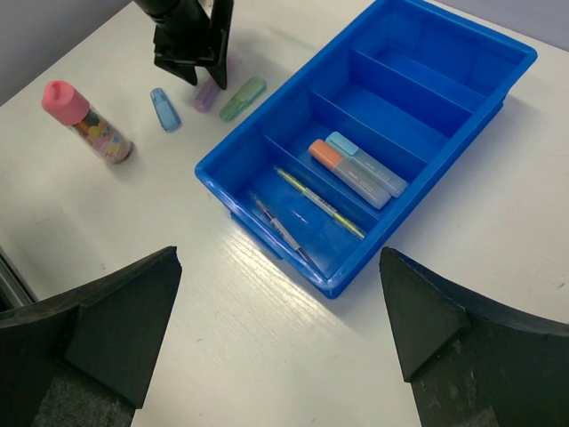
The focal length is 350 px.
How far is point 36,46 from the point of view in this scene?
618 mm

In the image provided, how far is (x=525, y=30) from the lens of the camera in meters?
0.481

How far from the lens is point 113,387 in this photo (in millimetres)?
95

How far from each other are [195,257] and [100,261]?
12.8 cm

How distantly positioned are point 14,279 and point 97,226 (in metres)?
0.123

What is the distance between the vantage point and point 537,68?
458mm

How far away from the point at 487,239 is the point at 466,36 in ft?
0.782

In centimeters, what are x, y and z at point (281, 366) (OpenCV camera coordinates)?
(-1.1, 16.1, 36.0)

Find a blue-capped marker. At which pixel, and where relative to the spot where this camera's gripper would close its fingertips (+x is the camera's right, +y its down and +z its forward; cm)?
[369, 165], offset (9.8, -7.4, 26.7)

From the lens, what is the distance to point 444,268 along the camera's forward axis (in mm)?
375

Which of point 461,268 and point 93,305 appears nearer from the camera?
point 93,305

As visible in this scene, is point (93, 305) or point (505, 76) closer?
point (93, 305)

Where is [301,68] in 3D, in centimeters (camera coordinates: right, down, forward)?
(1.1, -16.6, 40.8)

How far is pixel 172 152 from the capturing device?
1.619 feet

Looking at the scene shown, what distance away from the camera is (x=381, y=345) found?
1.160 feet

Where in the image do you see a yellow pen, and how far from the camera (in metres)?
(320, 203), 0.414 metres

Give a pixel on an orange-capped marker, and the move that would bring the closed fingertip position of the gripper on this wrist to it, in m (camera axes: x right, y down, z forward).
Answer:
(351, 173), offset (0.076, -0.063, 0.265)

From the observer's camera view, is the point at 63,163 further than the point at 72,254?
Yes

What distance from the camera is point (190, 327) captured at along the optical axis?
0.390 metres

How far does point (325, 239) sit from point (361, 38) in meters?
0.263

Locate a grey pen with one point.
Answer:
(280, 227)

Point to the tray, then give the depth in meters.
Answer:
(206,169), 0.376 meters
